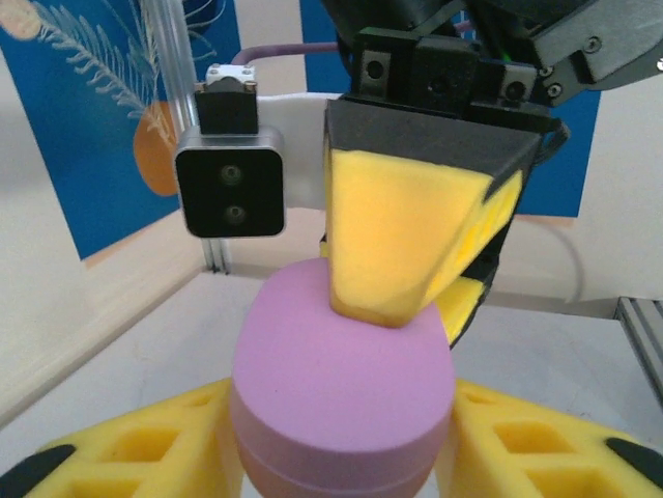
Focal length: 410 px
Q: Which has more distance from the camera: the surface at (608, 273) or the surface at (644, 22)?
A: The surface at (608, 273).
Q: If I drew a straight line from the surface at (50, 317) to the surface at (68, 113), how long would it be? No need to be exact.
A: 0.28 m.
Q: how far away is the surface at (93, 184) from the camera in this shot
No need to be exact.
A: 0.59 m.
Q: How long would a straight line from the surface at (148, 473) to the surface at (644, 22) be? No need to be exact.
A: 0.22 m.
